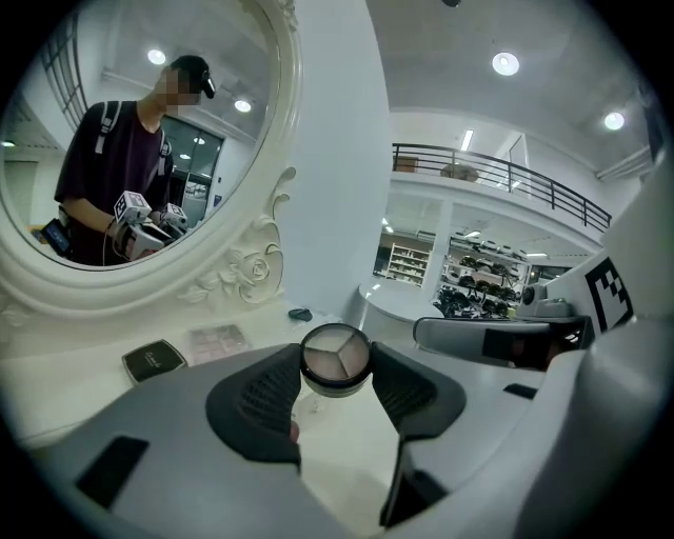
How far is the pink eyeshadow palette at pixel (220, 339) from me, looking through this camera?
Approximately 19.5 centimeters.
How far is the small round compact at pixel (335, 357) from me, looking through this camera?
Approximately 9.4 centimeters.
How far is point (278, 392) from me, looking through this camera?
Approximately 6.7 centimeters.
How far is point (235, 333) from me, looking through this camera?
Approximately 22.2 centimeters.
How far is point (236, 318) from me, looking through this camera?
Approximately 26.9 centimeters.
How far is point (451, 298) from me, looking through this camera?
Approximately 295.5 centimeters.
